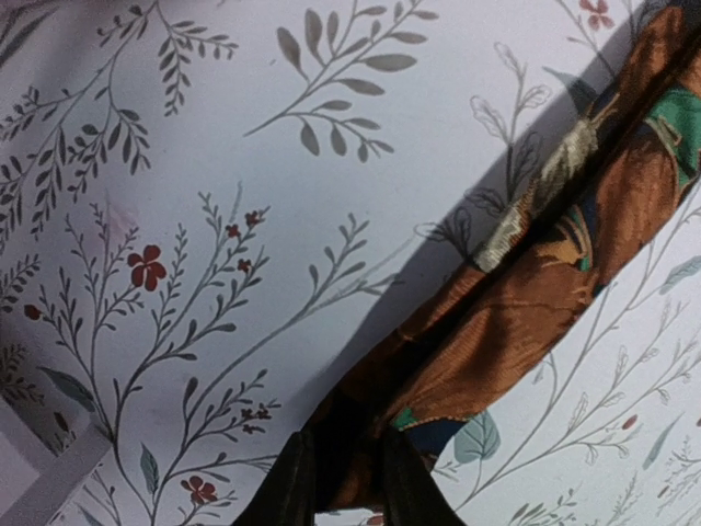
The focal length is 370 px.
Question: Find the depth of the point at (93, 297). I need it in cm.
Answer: 10.7 centimeters

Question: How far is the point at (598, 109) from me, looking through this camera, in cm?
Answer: 8.4 centimeters

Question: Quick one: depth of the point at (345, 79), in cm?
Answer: 9.3 centimeters

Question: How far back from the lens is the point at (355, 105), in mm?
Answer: 94 millimeters

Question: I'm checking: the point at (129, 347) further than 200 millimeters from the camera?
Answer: no

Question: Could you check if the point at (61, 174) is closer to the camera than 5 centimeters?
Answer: no

